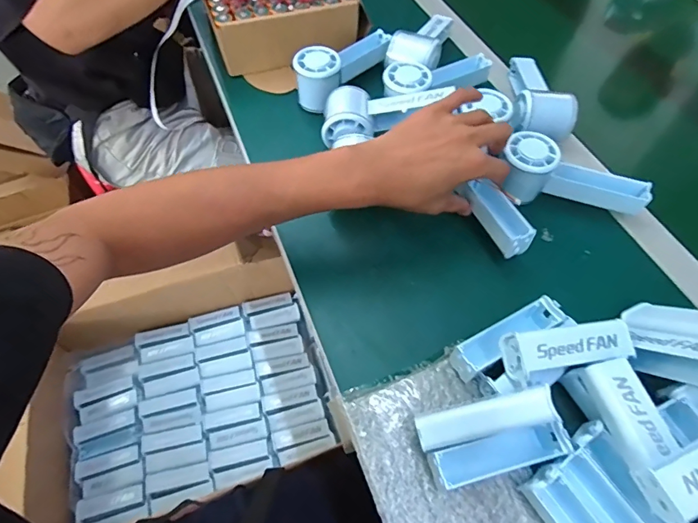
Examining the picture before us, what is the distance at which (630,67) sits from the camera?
135.3 centimetres

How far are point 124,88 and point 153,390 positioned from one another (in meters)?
0.54

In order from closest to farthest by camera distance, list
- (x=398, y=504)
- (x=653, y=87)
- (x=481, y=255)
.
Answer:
(x=398, y=504) < (x=481, y=255) < (x=653, y=87)

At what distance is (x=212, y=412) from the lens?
77.5 centimetres

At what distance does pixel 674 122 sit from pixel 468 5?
74.7 centimetres

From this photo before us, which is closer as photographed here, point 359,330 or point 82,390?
point 359,330

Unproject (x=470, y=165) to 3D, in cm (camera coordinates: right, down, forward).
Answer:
(10.3, -8.2, 36.3)

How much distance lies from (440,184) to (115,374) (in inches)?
29.49

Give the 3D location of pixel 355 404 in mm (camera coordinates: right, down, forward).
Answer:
(5, 121, 360)

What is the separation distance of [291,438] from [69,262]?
1.846 feet

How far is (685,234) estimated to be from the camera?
117.0cm

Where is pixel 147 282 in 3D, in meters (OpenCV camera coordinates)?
(-0.355, 0.037, 0.750)

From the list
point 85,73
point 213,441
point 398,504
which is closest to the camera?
point 398,504

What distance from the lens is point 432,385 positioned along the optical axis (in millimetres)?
363

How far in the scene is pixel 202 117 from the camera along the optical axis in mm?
866

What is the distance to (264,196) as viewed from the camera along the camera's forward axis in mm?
347

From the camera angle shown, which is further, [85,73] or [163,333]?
[163,333]

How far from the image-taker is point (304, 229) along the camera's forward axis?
17.70 inches

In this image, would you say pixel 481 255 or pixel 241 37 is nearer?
pixel 481 255

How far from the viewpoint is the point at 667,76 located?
1.31m

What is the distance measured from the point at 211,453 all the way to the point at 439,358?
1.768ft

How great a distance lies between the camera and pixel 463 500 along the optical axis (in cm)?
32.1

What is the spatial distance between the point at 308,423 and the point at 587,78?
1.44m
